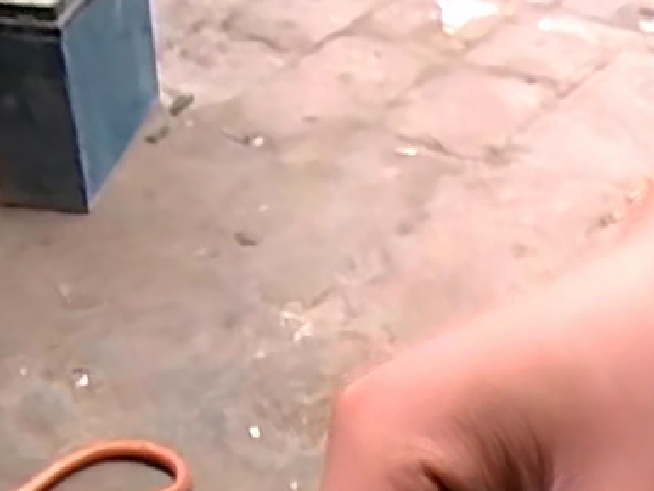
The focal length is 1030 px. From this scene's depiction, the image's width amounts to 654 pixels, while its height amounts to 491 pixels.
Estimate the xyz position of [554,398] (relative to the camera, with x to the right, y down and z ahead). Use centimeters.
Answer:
(4.2, 2.8, 18.8)

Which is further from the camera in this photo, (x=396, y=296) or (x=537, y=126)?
(x=537, y=126)

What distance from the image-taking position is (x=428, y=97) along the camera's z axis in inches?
35.66

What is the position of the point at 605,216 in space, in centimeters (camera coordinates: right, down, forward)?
(20.9, -2.2, 77.5)

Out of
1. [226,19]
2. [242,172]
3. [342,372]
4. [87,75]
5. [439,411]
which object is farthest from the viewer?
[226,19]

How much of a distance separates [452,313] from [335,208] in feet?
0.450

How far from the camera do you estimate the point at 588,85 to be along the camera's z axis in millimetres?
936

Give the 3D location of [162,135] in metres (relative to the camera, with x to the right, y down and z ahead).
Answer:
(-0.140, -0.094, 0.878)

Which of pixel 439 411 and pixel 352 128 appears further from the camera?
pixel 352 128

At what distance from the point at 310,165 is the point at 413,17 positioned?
28.2cm

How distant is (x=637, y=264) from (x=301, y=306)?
497 mm

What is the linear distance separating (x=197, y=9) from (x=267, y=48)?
0.109 m

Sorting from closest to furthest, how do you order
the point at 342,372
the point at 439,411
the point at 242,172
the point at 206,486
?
the point at 439,411
the point at 206,486
the point at 342,372
the point at 242,172

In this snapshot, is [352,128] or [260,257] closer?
[260,257]

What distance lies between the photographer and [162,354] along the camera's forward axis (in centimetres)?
66.3

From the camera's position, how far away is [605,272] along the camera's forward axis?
0.212 meters

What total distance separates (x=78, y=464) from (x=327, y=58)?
20.57 inches

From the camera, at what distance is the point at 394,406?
0.622 ft

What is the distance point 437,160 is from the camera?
0.836 m

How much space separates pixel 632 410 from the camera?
0.189 meters

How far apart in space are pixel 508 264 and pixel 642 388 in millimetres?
547

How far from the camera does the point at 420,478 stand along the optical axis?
0.604 feet

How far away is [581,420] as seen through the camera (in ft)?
0.616
